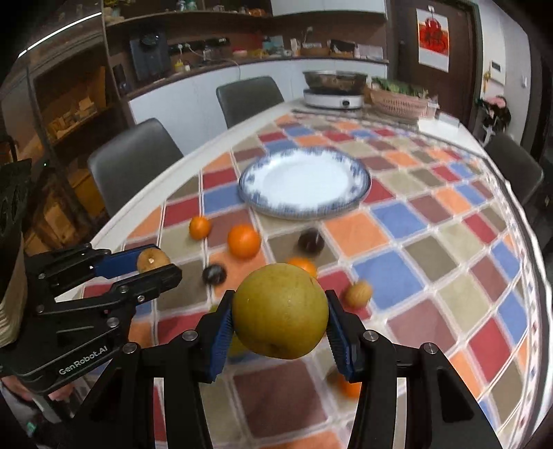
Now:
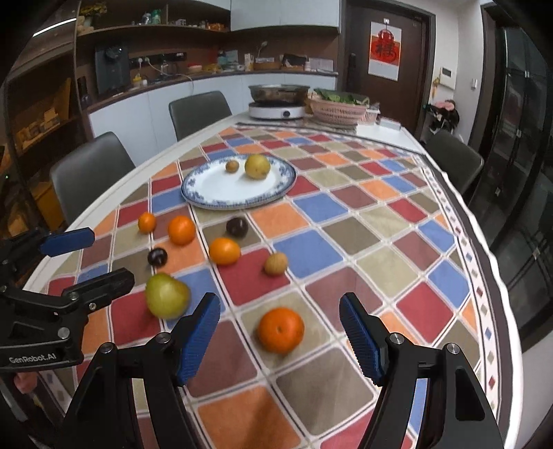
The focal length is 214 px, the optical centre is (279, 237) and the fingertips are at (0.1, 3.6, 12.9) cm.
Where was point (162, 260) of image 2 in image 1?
[220, 279]
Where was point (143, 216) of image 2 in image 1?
[195, 220]
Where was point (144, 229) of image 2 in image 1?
[197, 235]
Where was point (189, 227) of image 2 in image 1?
[253, 239]
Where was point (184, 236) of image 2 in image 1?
[247, 248]
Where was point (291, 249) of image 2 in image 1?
[373, 273]
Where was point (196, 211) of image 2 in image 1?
[259, 217]
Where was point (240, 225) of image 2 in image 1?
[316, 241]
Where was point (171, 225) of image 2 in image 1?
[231, 235]
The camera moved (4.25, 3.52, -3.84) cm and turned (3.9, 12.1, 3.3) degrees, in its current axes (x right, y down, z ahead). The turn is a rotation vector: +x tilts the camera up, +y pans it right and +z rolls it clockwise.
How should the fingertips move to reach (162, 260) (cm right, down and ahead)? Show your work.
In image 1: (220, 279)
Lens distortion: significant, but it mostly cancels in the depth
Corrected for the turn = (220, 279) rotated by (-3.9, -12.1, -3.3) degrees = (169, 304)
Parallax in y = 304 - 260 = 44 px
Pixels from centre = 304 - 237 = 67 px
Depth = (focal length * move down - pixels from centre * move ahead) / parallax = (214 * 3.52 - 67 * (-3.84)) / 44 = (753.28 - (-257.28)) / 44 = 1010.56 / 44 = 23.0 cm
Right of the camera: about -14.2 cm
Down from the camera: about 2.8 cm
Offset = (right, down, depth) - fingertips = (-14.2, 2.8, 23.0) - (0.1, 3.6, 12.9) = (-14.3, -0.8, 10.1) cm
Would closing now pinch that exact spot? no
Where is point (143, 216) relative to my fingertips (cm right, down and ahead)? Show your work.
In image 1: (195, 220)
Lens distortion: too large to triangulate
Depth: about 27.8 cm
Right of the camera: about -20.9 cm
Down from the camera: about -3.3 cm
Offset = (right, down, depth) - fingertips = (-20.9, -3.3, 27.8) - (0.1, 3.6, 12.9) = (-21.0, -6.9, 14.9) cm
Would closing now pinch that exact spot? no
